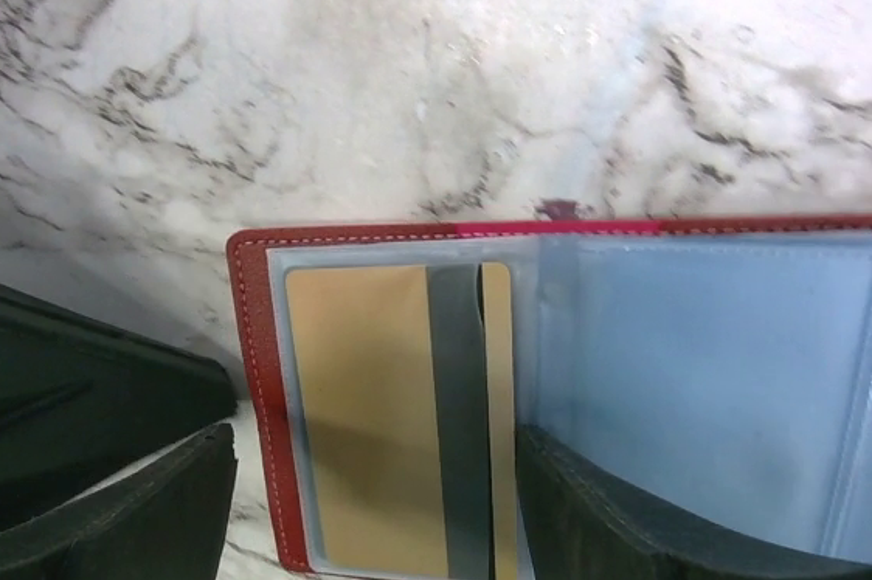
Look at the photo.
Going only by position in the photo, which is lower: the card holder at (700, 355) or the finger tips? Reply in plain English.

The finger tips are lower in the photo.

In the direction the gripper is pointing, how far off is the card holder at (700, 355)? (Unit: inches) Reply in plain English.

Counting only the direction the gripper points, the card holder at (700, 355) is ahead of the jaw tips by 0.3 in.

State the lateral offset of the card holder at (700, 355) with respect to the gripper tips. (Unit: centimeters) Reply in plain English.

Taken left-right from the claw, the card holder at (700, 355) is located 7.4 cm right.

